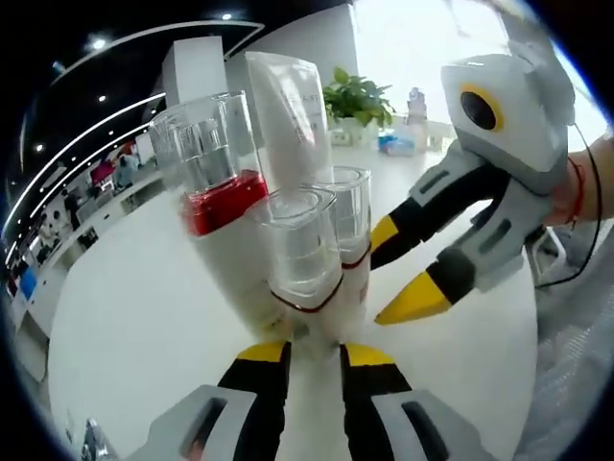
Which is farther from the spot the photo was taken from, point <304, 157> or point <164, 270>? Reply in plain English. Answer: Point <164, 270>.
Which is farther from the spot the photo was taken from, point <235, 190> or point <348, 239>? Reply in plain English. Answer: Point <348, 239>.
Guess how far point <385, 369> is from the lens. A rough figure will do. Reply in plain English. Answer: Close to 74 millimetres.
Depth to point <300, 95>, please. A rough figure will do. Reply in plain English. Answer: I'd say 77 millimetres.
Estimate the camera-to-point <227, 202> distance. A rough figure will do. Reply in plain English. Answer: The depth is 68 millimetres.
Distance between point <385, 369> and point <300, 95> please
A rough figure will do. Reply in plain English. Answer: It's about 132 millimetres.
